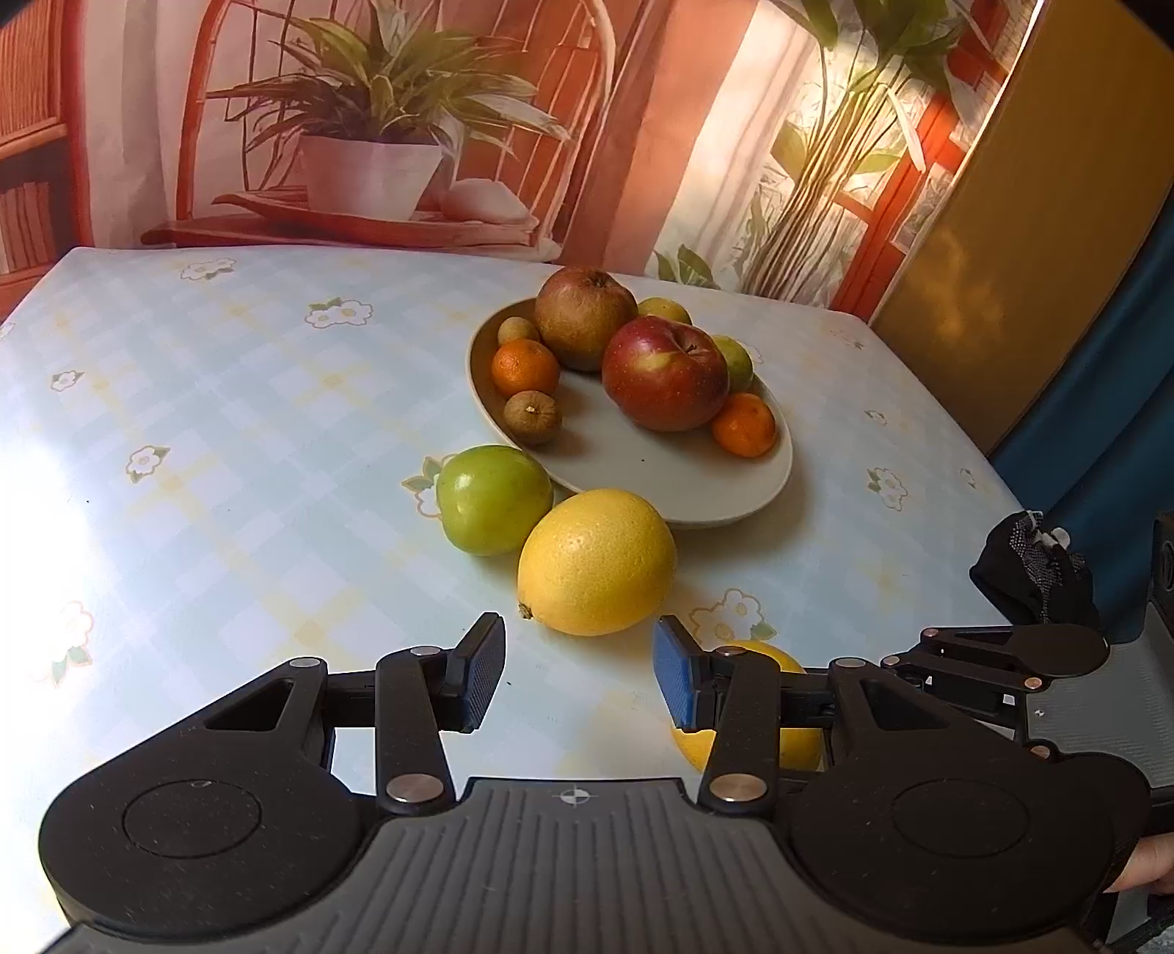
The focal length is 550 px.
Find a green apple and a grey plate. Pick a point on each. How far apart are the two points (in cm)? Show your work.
Green apple: pixel (494, 500), depth ≈ 21.0 cm
Grey plate: pixel (698, 500), depth ≈ 28.8 cm
Offset in the image plane ≈ 9.7 cm
Depth offset = 28.8 − 21.0 = 7.8 cm
Total distance = √(offset in the image plane² + depth offset²) = √(9.7² + 7.8²) = 12.4 cm
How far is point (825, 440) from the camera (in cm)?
37.5
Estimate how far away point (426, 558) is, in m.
0.23
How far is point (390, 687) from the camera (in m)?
0.09
